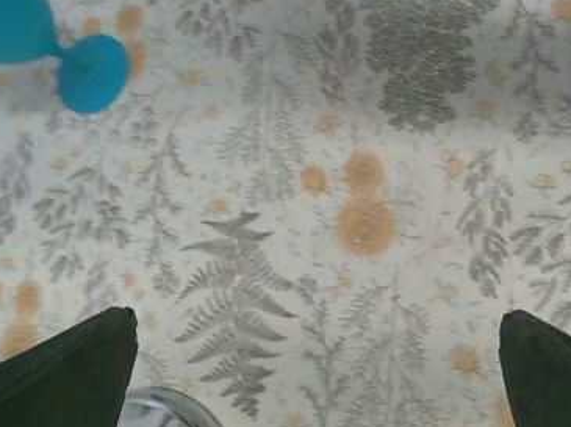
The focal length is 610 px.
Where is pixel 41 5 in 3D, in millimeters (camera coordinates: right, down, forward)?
(-173, -148, 452)

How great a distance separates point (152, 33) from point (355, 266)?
0.28m

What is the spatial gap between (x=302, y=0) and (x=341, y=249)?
0.686ft

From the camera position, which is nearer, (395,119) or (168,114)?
(395,119)

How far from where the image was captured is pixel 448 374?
1.331 feet

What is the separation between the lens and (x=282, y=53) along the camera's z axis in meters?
0.50

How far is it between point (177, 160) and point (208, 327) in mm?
141

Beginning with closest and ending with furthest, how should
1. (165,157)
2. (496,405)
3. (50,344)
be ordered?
1. (50,344)
2. (496,405)
3. (165,157)

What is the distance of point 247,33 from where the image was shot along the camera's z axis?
51.6 cm

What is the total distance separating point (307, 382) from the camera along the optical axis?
43.8cm

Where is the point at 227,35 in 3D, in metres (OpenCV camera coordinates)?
(-0.048, -0.149, 0.522)

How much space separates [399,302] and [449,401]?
2.97 inches

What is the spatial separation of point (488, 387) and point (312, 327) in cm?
13.1

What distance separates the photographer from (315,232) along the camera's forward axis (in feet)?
1.51

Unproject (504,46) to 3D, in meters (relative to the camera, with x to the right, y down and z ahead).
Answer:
(0.160, -0.122, 0.440)

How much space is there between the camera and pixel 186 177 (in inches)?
19.97

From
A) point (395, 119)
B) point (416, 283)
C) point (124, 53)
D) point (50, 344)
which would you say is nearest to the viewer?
point (50, 344)

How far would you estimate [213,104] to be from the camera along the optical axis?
0.51m

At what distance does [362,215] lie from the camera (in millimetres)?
451

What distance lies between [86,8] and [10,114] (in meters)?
0.12

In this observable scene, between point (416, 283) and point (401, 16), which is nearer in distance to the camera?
point (416, 283)

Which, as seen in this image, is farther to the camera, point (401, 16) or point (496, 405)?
point (401, 16)

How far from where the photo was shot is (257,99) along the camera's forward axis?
500mm
